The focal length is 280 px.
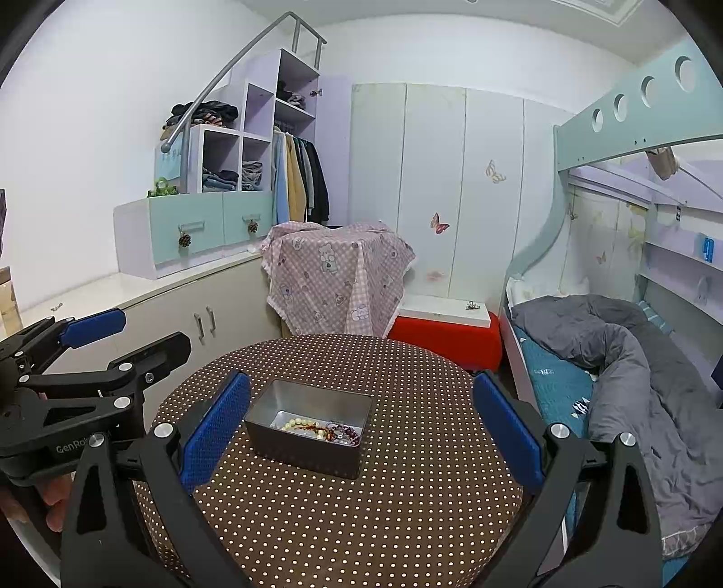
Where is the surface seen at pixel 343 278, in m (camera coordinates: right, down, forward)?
(-0.071, -0.073, 1.185)

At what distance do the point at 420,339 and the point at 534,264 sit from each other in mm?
891

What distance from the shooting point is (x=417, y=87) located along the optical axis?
141.4 cm

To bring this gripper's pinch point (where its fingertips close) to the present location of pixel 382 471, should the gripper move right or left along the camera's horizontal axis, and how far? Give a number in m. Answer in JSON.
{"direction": "right", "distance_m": 0.026}

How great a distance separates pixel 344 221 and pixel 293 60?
1.12 metres

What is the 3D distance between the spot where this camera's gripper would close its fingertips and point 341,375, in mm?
377

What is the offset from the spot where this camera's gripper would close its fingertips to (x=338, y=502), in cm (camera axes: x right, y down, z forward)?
(-2.6, 19.3, 11.8)

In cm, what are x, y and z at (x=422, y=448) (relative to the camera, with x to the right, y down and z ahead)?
(8.3, 20.4, 32.9)

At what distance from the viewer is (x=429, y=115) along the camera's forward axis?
57.53 inches

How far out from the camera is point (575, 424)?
630 millimetres

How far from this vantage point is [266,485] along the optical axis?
0.853 ft

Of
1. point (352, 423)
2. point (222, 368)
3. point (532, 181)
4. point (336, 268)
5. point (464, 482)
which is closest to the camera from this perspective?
point (464, 482)

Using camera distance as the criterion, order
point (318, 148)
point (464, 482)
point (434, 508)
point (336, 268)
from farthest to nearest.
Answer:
point (318, 148) → point (336, 268) → point (464, 482) → point (434, 508)

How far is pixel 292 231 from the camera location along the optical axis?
1.32m

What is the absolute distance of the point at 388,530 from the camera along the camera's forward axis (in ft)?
0.70

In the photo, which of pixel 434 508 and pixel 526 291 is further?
pixel 526 291

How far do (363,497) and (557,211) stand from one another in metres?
1.82

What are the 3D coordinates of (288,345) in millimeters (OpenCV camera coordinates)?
(-152, 106, 575)

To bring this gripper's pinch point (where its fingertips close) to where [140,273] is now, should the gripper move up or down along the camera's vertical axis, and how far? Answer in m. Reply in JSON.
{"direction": "up", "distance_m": 0.121}

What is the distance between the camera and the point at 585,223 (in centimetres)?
133.8

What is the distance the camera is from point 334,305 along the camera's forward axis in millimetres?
1227

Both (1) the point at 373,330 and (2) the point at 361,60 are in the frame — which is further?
(2) the point at 361,60

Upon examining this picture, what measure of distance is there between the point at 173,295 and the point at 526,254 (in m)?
1.84

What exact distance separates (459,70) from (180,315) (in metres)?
2.03

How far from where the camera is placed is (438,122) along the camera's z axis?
146.3cm

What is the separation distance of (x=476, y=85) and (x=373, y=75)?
68.0 centimetres

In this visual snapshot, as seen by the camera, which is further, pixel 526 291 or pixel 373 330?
pixel 526 291
